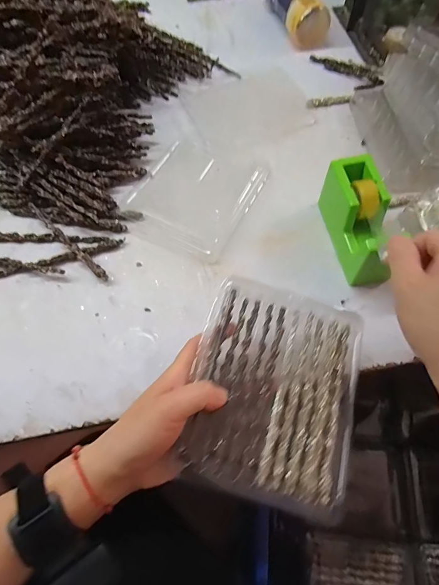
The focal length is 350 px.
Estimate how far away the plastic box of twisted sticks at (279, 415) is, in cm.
31.4
